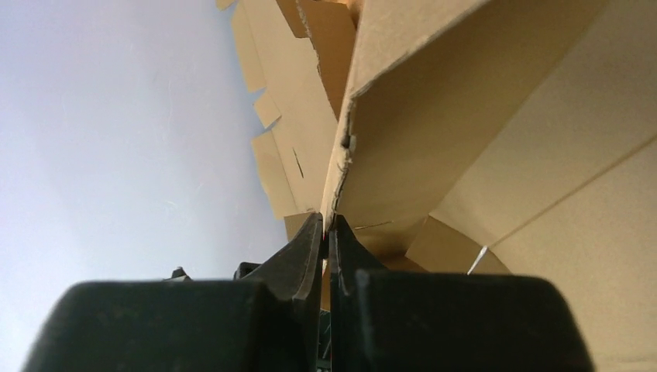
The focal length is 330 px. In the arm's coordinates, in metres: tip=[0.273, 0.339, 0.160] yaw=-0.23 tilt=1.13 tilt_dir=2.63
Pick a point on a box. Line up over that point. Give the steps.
Box: at (493, 146)
Spot straight below the gripper: (533, 150)
Gap right in the image ≈ -0.026 m
Gap up in the image ≈ -0.009 m
Image right, in the arm's axes = (cos(yaw), sin(yaw)) = (cos(-0.23), sin(-0.23)) = (0.974, -0.228)
Image up, in the arm's axes = (-sin(yaw), cos(yaw)) = (0.228, 0.974)
Move = gap right · image right + gap up · image up = -0.026 · (0.974, -0.228) + (-0.009) · (0.228, 0.974) = (-0.027, -0.003) m
Goal = tip + move = (0.273, 0.339) + (-0.027, -0.003) = (0.246, 0.336) m
Distance to move = √((-0.027)² + (-0.003)²) = 0.027 m
Lined up before moving (within 0.02 m)? 0.027 ≥ 0.02, so no
